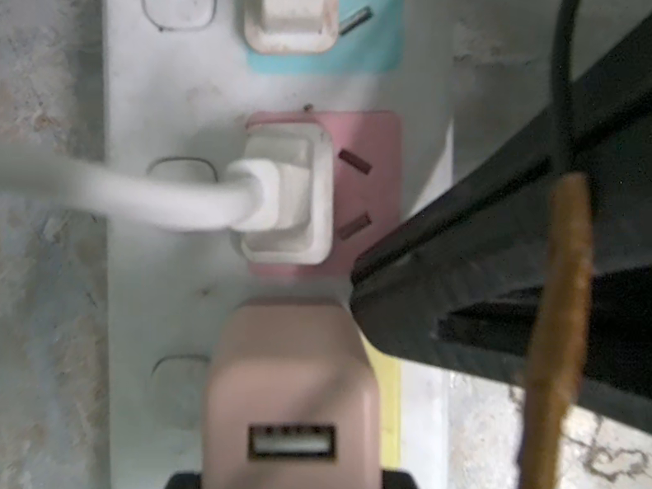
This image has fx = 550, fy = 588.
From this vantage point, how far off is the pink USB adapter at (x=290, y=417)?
It's about 8.2 cm away.
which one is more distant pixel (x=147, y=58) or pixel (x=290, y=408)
Pixel (x=147, y=58), by depth.
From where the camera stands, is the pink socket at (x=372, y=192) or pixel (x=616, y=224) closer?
Looks like pixel (x=616, y=224).
